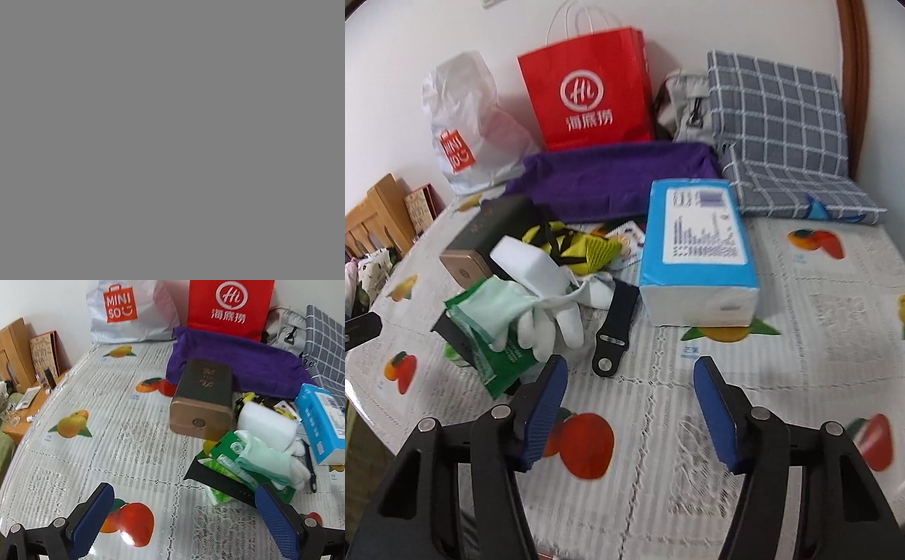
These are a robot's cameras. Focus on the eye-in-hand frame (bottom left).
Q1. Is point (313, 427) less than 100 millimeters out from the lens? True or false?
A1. false

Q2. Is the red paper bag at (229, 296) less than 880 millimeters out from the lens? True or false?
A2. true

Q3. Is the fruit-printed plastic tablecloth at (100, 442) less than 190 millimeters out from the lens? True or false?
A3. false

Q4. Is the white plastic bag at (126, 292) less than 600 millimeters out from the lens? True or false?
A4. true

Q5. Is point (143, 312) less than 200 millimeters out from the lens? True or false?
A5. false

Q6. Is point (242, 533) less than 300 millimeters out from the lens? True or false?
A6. true

